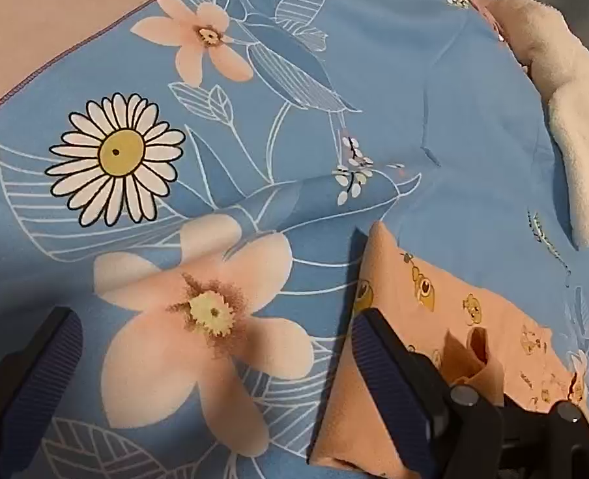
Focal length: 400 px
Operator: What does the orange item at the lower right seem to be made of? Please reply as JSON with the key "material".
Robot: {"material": "fabric"}
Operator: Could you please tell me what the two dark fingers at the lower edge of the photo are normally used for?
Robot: Gripping and picking up objects
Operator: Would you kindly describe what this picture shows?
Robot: A gripper with two dark fingers is positioned over a blue cloth printed with flowers, with a folded orange cloth with small printed figures at the lower right and a fluffy cream-coloured item at the upper right.
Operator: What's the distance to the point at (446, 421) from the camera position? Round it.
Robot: 8 centimeters
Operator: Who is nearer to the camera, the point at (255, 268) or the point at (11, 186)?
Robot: the point at (11, 186)
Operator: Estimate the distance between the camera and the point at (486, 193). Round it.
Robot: 36 centimeters
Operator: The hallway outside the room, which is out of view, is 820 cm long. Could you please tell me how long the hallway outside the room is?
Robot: The hallway outside the room is 820 cm long.
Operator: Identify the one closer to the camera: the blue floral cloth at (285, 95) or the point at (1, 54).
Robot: the point at (1, 54)
